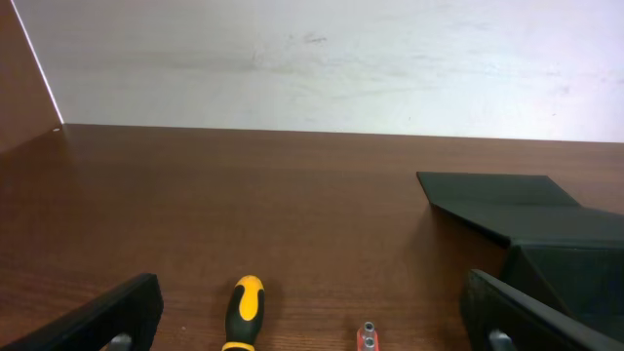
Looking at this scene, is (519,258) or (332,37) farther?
(332,37)

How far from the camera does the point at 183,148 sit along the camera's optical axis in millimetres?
555

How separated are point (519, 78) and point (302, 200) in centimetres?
45.3

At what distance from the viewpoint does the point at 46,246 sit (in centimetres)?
34.6

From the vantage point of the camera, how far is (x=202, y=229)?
0.373 meters

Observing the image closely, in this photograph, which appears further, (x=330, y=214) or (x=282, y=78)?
(x=282, y=78)

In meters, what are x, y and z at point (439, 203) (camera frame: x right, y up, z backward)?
(0.170, -0.036, -0.426)

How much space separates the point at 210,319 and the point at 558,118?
0.680 metres

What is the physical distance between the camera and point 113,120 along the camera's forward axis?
63.7cm

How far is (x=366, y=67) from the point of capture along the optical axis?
0.562 meters

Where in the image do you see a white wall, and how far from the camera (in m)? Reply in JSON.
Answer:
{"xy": [312, 58], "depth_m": 0.559}

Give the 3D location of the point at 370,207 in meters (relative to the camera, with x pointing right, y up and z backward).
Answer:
(0.075, -0.041, -0.417)

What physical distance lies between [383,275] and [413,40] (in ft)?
1.342

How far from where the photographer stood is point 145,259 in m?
0.331

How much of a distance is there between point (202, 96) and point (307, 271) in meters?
0.427

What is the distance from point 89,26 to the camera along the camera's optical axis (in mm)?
554

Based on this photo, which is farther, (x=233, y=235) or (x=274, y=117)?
(x=274, y=117)

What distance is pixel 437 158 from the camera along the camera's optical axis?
538 millimetres
